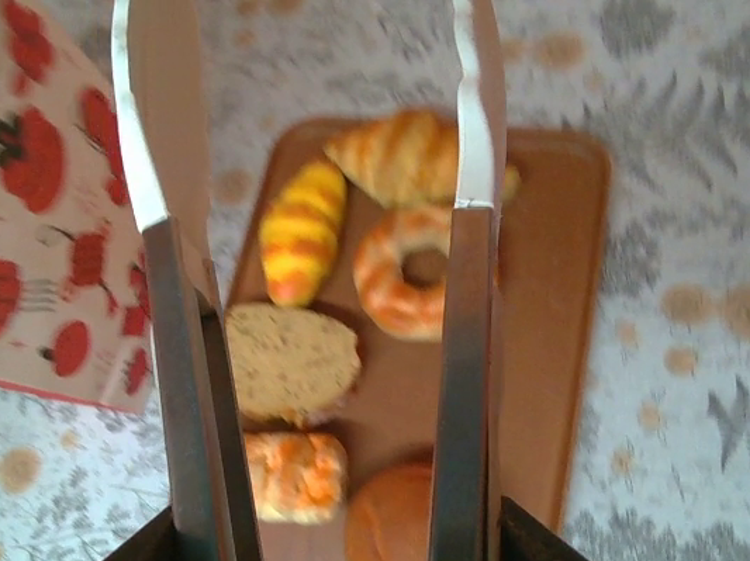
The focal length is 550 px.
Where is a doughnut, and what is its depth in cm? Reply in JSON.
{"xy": [404, 310], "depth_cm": 38.3}
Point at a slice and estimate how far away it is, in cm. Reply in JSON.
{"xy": [294, 359], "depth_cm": 39.6}
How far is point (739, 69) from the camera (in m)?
0.397
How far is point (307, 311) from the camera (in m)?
0.426
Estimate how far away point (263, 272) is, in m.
0.445
